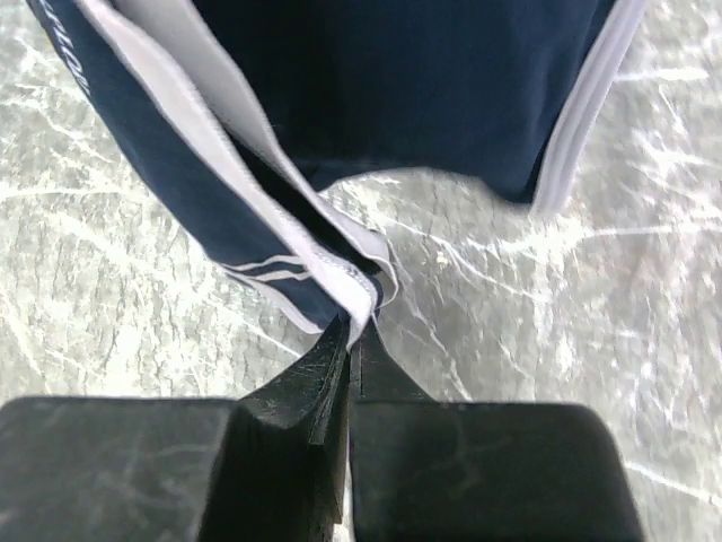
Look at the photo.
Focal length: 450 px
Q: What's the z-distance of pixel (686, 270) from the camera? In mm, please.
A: Maybe 273 millimetres.
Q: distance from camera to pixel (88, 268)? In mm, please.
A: Looks like 298 millimetres.
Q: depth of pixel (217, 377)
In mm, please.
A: About 279 millimetres from the camera.
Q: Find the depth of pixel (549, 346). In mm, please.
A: 270 millimetres from the camera.
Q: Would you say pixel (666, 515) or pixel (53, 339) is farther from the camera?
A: It would be pixel (53, 339).
